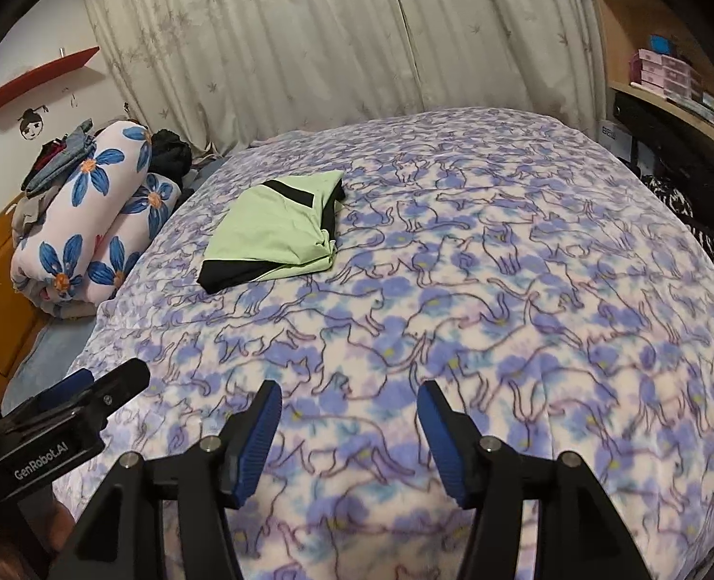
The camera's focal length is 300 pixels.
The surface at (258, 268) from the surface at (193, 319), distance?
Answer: Around 149 mm.
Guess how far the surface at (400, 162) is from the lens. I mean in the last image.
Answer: Around 679 mm.
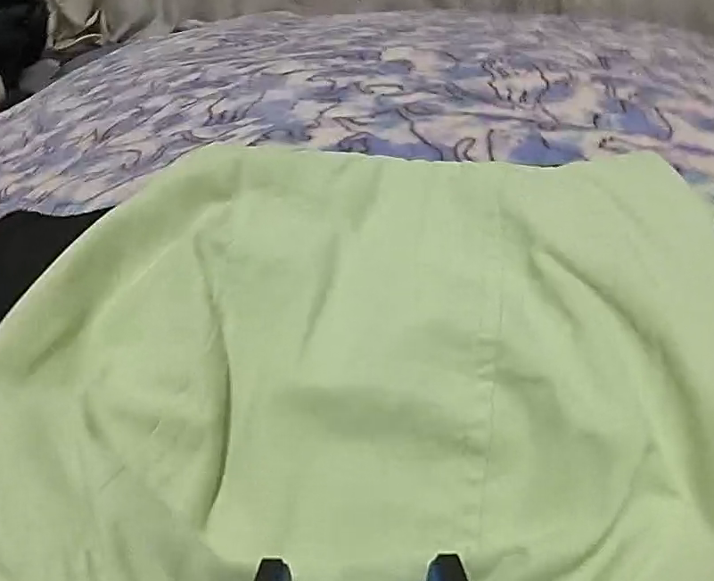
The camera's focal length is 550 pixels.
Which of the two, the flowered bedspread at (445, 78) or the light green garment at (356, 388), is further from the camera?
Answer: The flowered bedspread.
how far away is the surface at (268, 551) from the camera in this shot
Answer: Around 113 mm.
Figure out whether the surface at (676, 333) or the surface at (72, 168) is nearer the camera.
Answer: The surface at (676, 333).
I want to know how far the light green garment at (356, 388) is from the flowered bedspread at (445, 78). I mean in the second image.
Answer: Around 410 mm.
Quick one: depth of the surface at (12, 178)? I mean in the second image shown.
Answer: Around 460 mm.
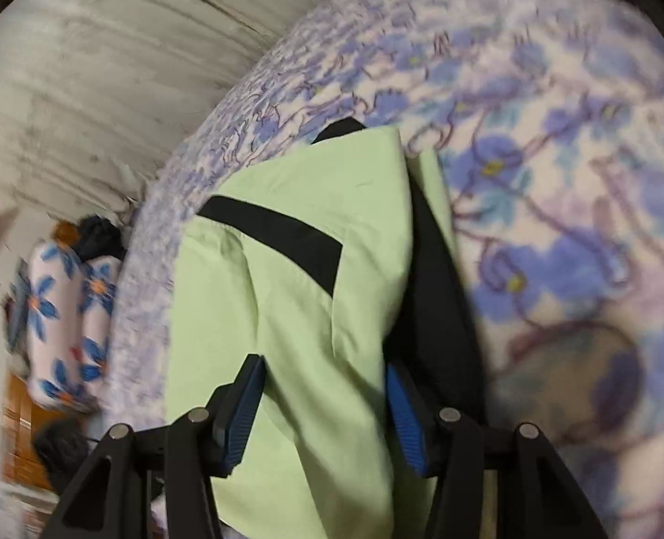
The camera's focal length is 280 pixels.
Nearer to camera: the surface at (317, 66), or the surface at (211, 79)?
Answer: The surface at (317, 66).
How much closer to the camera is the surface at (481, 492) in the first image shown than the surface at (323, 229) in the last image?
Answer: 105 mm.
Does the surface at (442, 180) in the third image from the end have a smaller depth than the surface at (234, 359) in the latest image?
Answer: No.
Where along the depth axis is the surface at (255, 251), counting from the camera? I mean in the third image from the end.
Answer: Around 497 mm.
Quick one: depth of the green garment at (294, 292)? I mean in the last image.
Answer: Around 148 mm.
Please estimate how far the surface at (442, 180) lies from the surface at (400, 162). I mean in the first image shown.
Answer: Around 144 mm.
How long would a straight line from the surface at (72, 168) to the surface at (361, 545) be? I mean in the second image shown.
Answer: Around 448 mm.
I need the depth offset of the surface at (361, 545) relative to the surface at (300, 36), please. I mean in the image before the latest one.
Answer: Around -644 mm.
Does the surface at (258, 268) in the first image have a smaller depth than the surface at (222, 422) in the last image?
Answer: No.
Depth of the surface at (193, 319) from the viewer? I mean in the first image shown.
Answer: Around 456 mm.
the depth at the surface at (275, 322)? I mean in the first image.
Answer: Around 403 mm.
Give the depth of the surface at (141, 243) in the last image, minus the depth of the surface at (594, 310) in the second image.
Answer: 605 mm.
